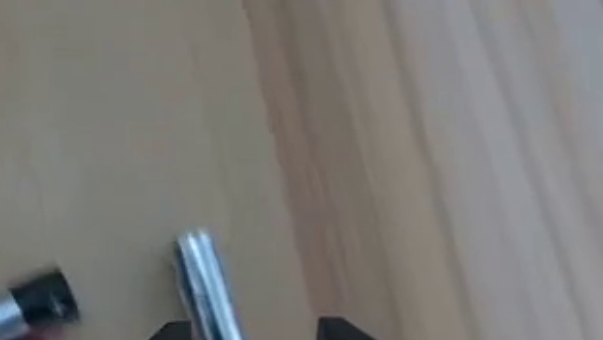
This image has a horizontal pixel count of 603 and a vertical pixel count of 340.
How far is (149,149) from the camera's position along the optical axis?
171 millimetres

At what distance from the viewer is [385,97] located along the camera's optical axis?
209 mm

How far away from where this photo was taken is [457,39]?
8.97 inches

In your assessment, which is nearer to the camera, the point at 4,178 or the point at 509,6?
the point at 4,178

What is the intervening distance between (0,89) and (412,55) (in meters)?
0.129

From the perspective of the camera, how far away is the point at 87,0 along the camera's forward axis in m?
0.177

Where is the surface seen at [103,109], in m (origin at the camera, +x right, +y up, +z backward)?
(-0.054, 0.017, -0.169)

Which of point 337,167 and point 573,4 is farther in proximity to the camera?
point 573,4

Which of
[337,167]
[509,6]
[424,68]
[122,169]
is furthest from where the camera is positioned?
[509,6]

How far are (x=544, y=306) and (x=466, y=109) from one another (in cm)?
6.7

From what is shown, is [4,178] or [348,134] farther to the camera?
[348,134]

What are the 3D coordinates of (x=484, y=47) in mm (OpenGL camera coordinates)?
(59, 40, -232)

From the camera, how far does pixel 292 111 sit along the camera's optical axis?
19.3 cm

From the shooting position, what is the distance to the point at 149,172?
0.554ft

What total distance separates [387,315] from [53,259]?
0.313 feet

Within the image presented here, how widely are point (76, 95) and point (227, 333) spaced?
0.076m

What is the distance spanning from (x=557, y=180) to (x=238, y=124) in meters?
0.111

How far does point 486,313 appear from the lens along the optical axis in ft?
0.655

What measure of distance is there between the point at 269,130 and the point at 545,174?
9.7cm

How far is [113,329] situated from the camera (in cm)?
15.2

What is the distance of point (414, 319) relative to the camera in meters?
0.189

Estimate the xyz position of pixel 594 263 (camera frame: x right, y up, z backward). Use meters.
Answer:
(0.093, -0.031, -0.223)

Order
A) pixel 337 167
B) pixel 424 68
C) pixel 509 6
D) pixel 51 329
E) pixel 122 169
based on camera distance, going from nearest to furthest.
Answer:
pixel 51 329 < pixel 122 169 < pixel 337 167 < pixel 424 68 < pixel 509 6
